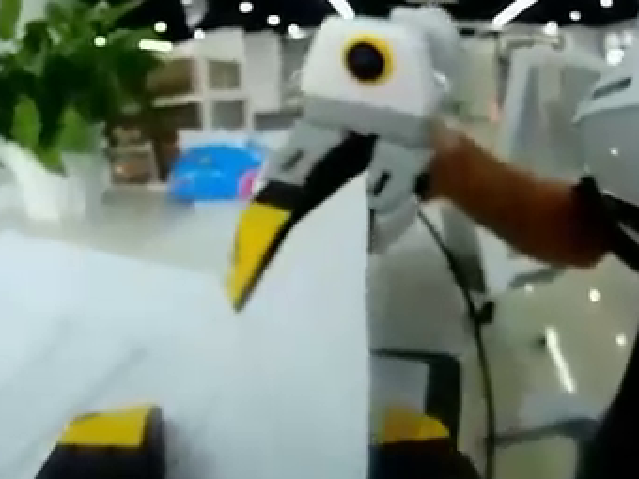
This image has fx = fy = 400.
**Question:** Could you estimate how far the spot at pixel column 463, row 0 is from the camera, in millimeters? A rough figure will do.
**Answer:** 4382 mm

**Question:** Could you estimate how far the spot at pixel column 461, row 387 is from the camera, in millimeters? A rough figure will do.
**Answer:** 171 mm

**Question:** Could you estimate how far the spot at pixel column 134, row 46 is from the camera, in millimeters? A rough figure will do.
**Answer:** 465 mm

**Question:** Could you estimate how far the spot at pixel column 183, row 89 is from the camera, in millimeters? A rough figure will do.
**Answer:** 551 mm

